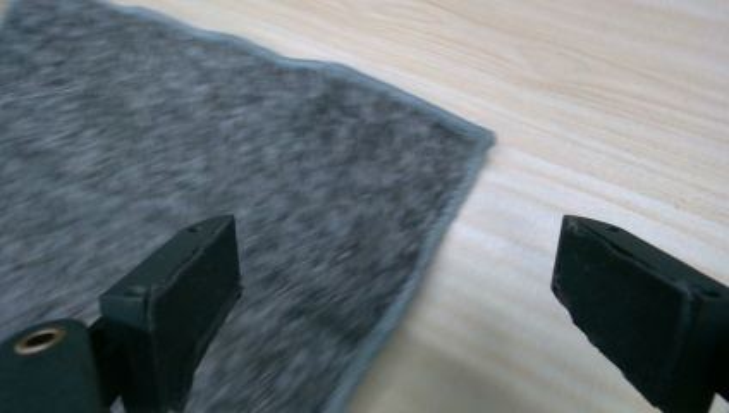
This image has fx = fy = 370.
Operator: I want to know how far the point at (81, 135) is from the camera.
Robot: ~18.6 cm
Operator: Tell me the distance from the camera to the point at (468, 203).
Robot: ~15.0 cm
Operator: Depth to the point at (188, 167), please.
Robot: ~17.1 cm
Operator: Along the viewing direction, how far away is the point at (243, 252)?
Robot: ~15.1 cm
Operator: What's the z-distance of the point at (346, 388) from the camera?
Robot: ~12.7 cm
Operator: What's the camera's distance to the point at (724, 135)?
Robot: ~15.1 cm
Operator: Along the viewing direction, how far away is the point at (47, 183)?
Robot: ~17.6 cm
